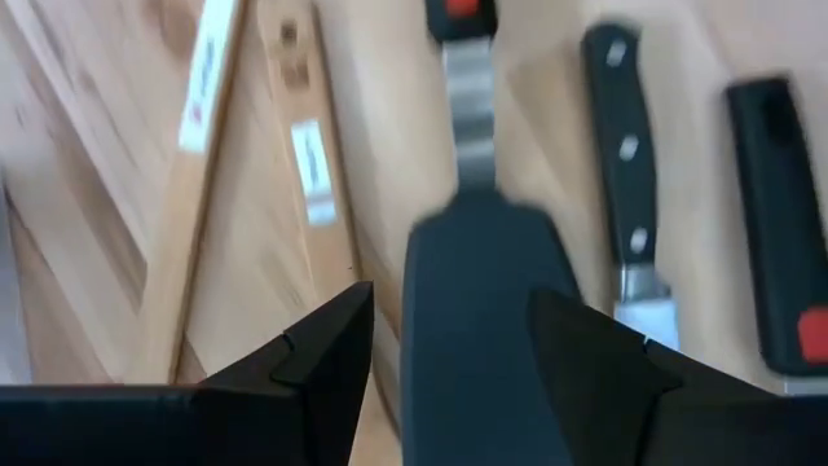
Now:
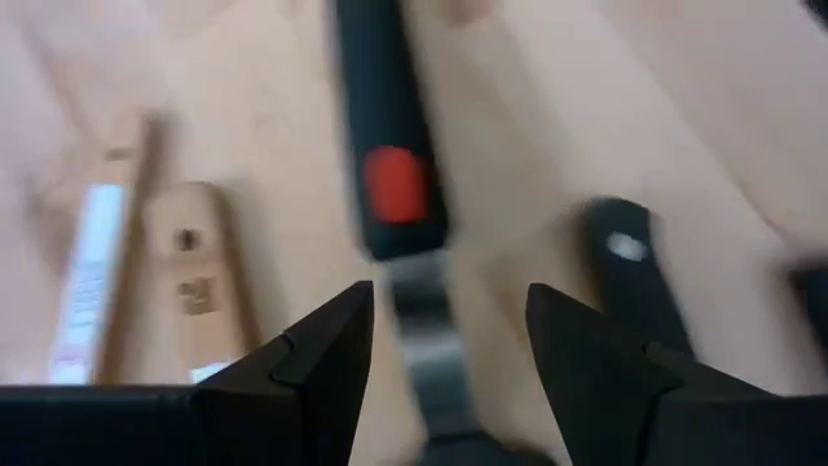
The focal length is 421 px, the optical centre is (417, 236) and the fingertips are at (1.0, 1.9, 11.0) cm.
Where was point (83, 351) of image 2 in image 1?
[205, 113]
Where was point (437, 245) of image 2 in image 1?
[486, 32]
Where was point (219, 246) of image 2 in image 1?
[312, 36]
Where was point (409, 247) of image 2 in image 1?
[462, 32]
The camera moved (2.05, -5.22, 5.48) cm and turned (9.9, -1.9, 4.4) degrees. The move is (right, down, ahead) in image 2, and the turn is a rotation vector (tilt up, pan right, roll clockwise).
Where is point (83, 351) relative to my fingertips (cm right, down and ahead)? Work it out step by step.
Match in image 1: (205, 113)
Lens distortion: small
Without the rotation = (205, 113) rotated by (-9.9, 1.9, -4.4) degrees = (223, 205)
Parallax in y = 205 - 351 = -146 px
Pixels from centre = 205 - 236 = -31 px
Depth = (focal length * move down - pixels from centre * move ahead) / parallax = (421 * (-5.22) - (-31) * 5.48) / (-146) = (-2197.62 - (-169.88)) / (-146) = -2027.74 / (-146) = 13.9 cm
Right of the camera ≈ -11.2 cm
Down from the camera ≈ 3.9 cm
Offset = (right, down, depth) - fingertips = (-11.2, 3.9, 13.9) - (1.0, 1.9, 11.0) = (-12.2, 2.0, 2.9) cm
Would the fingertips close on that exact spot? no
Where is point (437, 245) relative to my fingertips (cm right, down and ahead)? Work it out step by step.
Match in image 1: (486, 32)
Lens distortion: small
Without the rotation = (486, 32) rotated by (-9.9, 1.9, -4.4) degrees = (483, 110)
Parallax in y = 110 - 245 = -135 px
Pixels from centre = 110 - 236 = -126 px
Depth = (focal length * move down - pixels from centre * move ahead) / parallax = (421 * (-5.22) - (-126) * 5.48) / (-135) = (-2197.62 - (-690.48)) / (-135) = -1507.14 / (-135) = 11.2 cm
Right of the camera = (x - centre x) * depth / focal length = (437 - 417) * 11.2 / 421 = 0.5 cm
Down from the camera = (y - centre y) * depth / focal length = (245 - 236) * 11.2 / 421 = 0.2 cm
Offset = (right, down, depth) - fingertips = (0.5, 0.2, 11.2) - (1.0, 1.9, 11.0) = (-0.5, -1.7, 0.2) cm
Would the fingertips close on that exact spot? maybe
